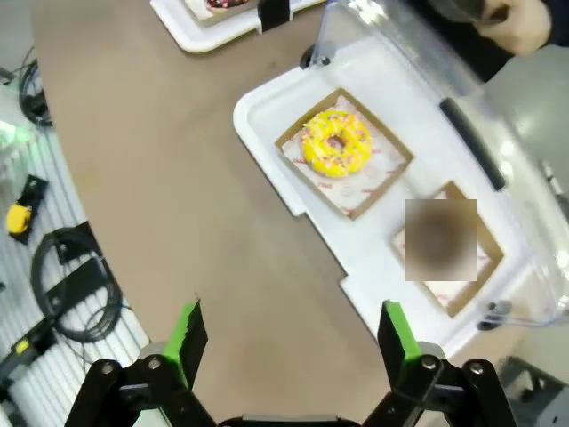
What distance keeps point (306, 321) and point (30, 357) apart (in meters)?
0.578

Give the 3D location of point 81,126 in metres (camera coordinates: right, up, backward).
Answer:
(-0.327, 0.152, -0.430)

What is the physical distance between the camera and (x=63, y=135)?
16.83 inches

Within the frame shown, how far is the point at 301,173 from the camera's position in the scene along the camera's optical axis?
40.7cm

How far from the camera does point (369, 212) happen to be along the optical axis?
1.372 feet

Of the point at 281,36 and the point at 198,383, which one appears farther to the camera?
the point at 281,36

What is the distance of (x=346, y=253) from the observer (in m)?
0.406

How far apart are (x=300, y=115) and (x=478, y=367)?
39.8cm

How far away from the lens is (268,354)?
394 mm

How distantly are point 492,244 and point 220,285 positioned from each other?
0.384 meters

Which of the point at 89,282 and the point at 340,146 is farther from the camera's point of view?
the point at 89,282

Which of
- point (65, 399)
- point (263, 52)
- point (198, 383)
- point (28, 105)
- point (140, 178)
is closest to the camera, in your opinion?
point (198, 383)

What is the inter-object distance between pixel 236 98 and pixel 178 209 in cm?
18.0

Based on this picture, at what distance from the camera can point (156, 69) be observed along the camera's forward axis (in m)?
0.447

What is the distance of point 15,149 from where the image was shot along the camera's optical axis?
1.830ft

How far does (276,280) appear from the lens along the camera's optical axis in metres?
0.409

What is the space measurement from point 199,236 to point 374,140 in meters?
0.270

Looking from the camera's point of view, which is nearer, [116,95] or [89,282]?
[116,95]

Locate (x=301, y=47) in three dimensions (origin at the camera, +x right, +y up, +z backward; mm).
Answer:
(27, 275, -460)

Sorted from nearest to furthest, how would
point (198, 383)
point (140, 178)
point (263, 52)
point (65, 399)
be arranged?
point (198, 383)
point (140, 178)
point (263, 52)
point (65, 399)

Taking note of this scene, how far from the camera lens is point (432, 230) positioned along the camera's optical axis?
393 millimetres

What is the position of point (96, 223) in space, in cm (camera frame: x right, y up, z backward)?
(-27.1, -0.4, -41.0)

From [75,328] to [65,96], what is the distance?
0.438 m
